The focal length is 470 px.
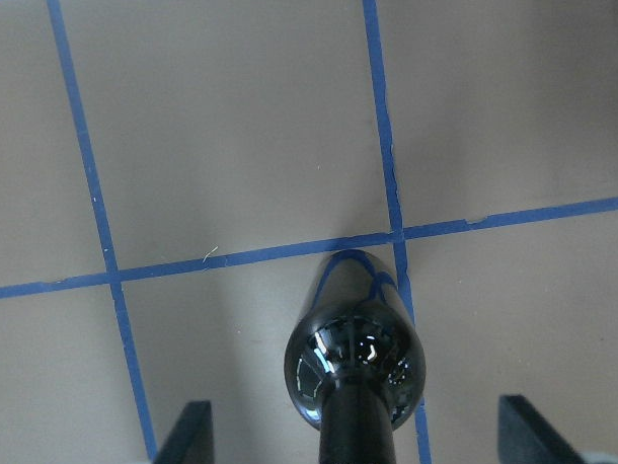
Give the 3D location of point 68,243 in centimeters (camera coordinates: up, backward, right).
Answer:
(-1.0, -40.1, -20.3)

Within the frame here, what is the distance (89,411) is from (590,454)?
0.438 metres

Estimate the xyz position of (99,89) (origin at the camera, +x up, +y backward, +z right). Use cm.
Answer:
(11.4, -37.8, -16.7)

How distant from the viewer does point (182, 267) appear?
39.5 cm

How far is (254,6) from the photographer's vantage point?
1.173 ft

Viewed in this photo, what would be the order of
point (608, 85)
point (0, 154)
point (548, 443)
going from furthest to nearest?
point (0, 154) > point (608, 85) > point (548, 443)

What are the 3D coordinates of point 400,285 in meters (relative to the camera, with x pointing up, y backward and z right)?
(-0.043, -0.380, 0.075)

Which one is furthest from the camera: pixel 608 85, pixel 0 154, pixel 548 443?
pixel 0 154

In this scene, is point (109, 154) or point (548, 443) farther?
point (109, 154)

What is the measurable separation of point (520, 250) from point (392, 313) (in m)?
0.184

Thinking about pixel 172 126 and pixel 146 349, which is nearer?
pixel 172 126

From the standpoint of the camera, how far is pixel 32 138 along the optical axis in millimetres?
389

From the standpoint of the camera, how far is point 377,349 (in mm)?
218

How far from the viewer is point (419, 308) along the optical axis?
15.04 inches

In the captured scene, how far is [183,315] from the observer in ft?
1.317

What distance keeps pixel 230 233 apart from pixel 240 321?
7.6cm

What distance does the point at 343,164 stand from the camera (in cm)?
37.0

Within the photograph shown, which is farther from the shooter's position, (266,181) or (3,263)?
(3,263)

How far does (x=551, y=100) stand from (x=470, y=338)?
197 mm

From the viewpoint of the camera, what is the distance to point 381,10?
0.350m

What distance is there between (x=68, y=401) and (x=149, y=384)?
0.258ft

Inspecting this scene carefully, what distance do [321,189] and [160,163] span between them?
0.133m

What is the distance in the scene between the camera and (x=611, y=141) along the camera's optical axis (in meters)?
0.349
